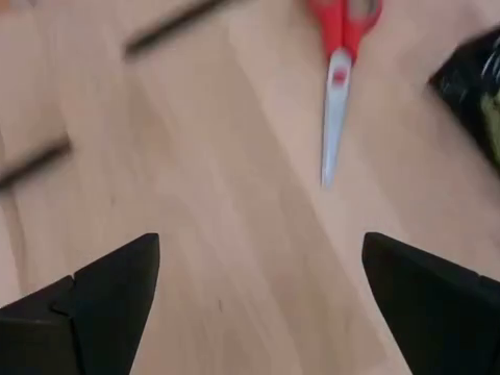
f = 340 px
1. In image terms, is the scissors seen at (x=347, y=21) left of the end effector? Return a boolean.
False
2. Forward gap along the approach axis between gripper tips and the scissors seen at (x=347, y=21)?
0.187 meters more.
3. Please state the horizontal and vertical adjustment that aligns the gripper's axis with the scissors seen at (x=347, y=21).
Move the gripper 0.080 meters right and 0.086 meters up.
